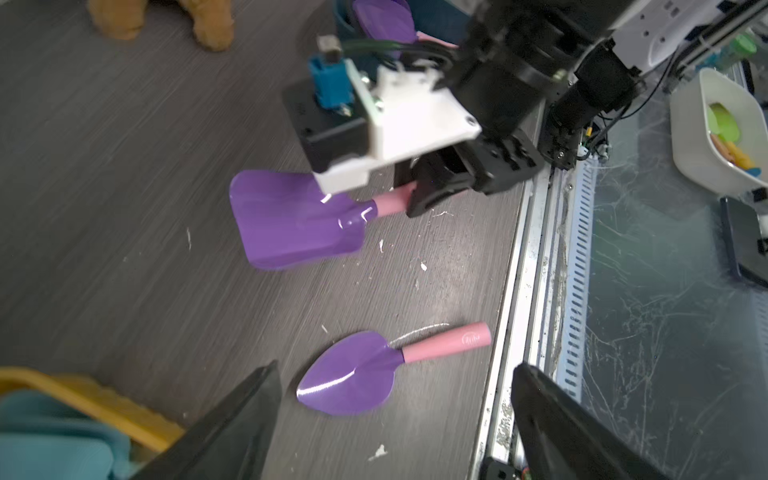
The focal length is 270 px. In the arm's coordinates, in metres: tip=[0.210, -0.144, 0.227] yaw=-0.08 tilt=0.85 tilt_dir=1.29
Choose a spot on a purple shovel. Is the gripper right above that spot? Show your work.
Purple shovel: pixel (291, 220)
Going straight down, the gripper lands at: (348, 354)
Offset right in the picture ≈ -0.053 m
Offset up in the picture ≈ 0.086 m
Picture right, in the arm's axes = (cos(yaw), sin(yaw)) = (cos(-0.08), sin(-0.08)) = (0.997, -0.080)
Picture up, in the arm's axes = (-sin(yaw), cos(yaw)) = (0.080, 0.997)
Move = offset right × picture right + offset up × picture up = -0.053 × (0.997, -0.080) + 0.086 × (0.080, 0.997) = (-0.046, 0.090) m
Target = tip + move = (0.210, -0.144) + (-0.046, 0.090) = (0.164, -0.054) m
Distance to move = √((-0.046)² + 0.090²) = 0.101 m
Lined up (within 0.02 m)? 0.101 ≥ 0.02, so no
